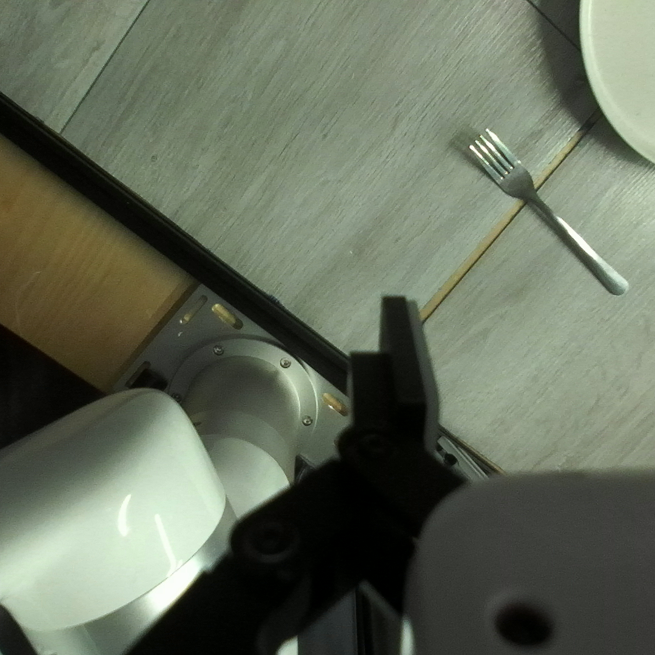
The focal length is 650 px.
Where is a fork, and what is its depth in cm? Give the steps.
Pixel: (500, 162)
Opposite edges: (478, 139), (617, 294)
Size in the image = √((617 − 478)² + (294 − 139)²) = 208 px
Physical size ≈ 17.4 cm
Distance from the camera = focal length × physical size ÷ size in the image = 650 × 17.4 ÷ 208 = 54.4 cm
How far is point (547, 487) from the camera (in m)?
0.078
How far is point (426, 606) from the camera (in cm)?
7.0
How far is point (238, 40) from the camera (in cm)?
48.3
